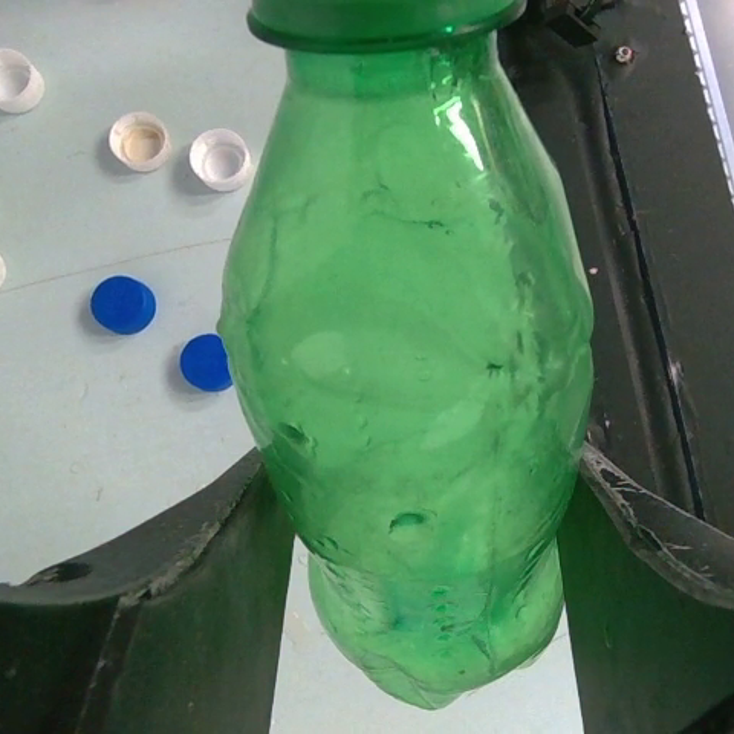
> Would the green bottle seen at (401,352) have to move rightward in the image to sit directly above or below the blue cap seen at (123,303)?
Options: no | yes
no
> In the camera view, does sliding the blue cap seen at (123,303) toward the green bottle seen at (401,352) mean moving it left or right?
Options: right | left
right
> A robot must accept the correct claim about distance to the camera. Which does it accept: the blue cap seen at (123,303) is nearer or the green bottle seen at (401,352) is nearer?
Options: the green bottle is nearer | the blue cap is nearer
the green bottle is nearer
